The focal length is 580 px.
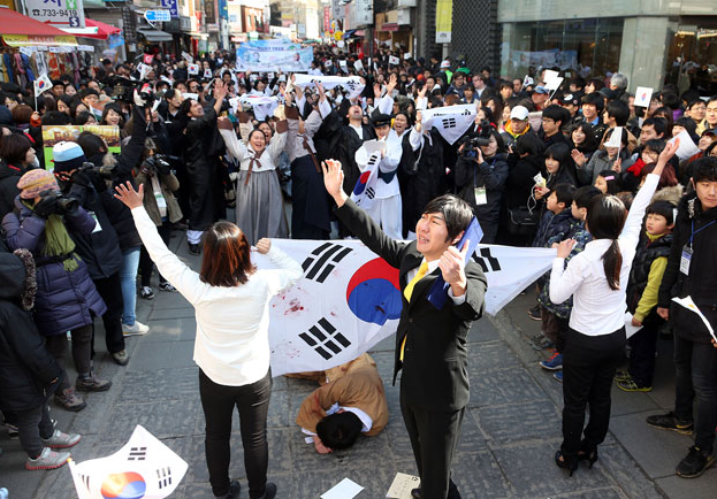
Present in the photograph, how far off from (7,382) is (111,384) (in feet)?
3.97

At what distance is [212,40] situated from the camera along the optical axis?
68891mm

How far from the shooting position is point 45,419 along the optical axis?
3.83 m

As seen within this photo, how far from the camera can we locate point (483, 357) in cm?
506

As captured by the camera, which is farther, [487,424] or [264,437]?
[487,424]

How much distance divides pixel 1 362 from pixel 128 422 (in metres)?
1.02

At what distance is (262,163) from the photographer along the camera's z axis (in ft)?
21.4

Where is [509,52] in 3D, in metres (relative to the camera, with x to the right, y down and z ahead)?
(4.86, -6.36, 18.51)

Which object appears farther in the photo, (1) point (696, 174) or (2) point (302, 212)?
(2) point (302, 212)

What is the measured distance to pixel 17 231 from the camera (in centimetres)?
378

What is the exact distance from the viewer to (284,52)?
411 inches

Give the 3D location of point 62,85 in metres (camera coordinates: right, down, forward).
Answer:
(-5.42, -3.01, 10.56)

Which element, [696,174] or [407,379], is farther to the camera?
[696,174]

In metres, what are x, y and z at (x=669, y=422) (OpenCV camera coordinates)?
(2.15, 1.20, 3.99)

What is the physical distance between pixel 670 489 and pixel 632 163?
10.4 ft

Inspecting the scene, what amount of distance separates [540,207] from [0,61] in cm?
1399

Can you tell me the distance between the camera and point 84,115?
21.8 feet

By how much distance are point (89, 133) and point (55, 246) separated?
144 cm

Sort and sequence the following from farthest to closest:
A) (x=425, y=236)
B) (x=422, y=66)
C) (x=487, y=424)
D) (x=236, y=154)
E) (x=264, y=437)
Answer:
(x=422, y=66), (x=236, y=154), (x=487, y=424), (x=264, y=437), (x=425, y=236)

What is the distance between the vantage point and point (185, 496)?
11.4ft

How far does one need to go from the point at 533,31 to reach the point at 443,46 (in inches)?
343

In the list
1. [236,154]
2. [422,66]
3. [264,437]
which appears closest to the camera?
[264,437]

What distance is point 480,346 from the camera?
5.24 m
